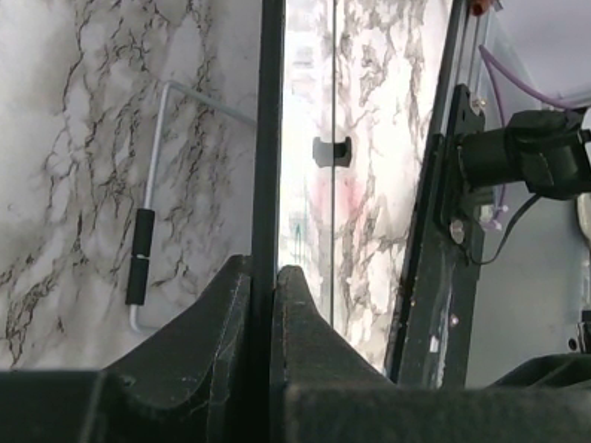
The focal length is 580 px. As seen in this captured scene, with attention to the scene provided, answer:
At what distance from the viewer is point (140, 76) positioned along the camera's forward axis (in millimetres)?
335

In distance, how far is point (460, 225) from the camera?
2.103 ft

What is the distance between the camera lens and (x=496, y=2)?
810 millimetres

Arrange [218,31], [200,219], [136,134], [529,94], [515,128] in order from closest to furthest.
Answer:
[136,134] → [200,219] → [218,31] → [515,128] → [529,94]

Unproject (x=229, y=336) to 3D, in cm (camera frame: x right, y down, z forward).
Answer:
(-1.2, 2.1, 10.7)

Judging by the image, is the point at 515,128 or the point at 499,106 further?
the point at 499,106

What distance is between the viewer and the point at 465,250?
0.649 metres

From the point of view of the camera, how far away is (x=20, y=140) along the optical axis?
0.907 ft

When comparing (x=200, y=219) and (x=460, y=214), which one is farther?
(x=460, y=214)

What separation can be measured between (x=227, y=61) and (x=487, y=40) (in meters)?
0.529

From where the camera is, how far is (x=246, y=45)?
40.8cm

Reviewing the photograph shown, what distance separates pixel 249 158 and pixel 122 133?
0.100 metres

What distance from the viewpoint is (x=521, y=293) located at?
784 mm

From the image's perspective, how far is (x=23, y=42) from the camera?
0.925ft

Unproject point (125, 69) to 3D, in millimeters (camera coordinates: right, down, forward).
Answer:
(-97, -87, 328)

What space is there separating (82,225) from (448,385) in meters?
0.427

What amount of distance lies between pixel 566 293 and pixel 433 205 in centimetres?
47.3

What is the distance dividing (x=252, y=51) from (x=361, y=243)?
0.614 feet

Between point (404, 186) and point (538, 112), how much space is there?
16.7 cm

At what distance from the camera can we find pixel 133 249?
319 mm

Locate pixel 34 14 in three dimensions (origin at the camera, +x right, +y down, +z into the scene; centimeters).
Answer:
(-13.2, -10.5, 28.8)

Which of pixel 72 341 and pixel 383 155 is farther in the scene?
pixel 383 155

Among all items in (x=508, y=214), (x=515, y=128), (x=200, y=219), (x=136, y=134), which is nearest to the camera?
(x=136, y=134)
